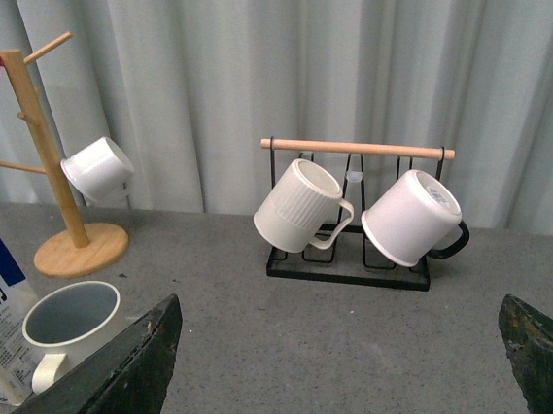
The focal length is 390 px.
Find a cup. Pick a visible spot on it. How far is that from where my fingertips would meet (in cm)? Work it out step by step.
Where the fingertips would meet: at (331, 304), depth: about 10.0 cm
Cup: at (307, 193), depth: about 45.7 cm
Forward = object depth - fingertip depth = 45.7 - 10.0 = 35.7 cm
Right of the fingertips: about 0.0 cm
Down from the fingertips: about -5.0 cm
Distance = sqrt(forward^2 + right^2 + down^2) = sqrt(35.7^2 + 0.0^2 + (-5.0)^2) = 36.0 cm
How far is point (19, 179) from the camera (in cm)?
71.6
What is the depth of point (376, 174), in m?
0.62
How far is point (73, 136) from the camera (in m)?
0.62
